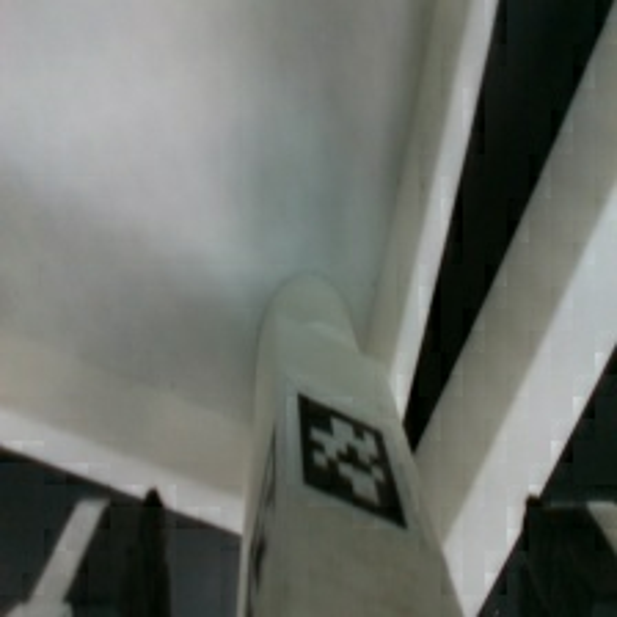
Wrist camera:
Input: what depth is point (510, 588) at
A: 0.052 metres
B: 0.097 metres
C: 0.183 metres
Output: C
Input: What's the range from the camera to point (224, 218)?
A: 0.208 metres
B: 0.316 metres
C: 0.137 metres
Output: C
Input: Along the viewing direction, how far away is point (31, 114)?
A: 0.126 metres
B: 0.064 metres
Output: A
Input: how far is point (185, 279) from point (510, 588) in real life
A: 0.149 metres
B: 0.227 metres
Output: A
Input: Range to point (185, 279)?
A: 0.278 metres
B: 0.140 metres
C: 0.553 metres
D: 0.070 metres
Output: B
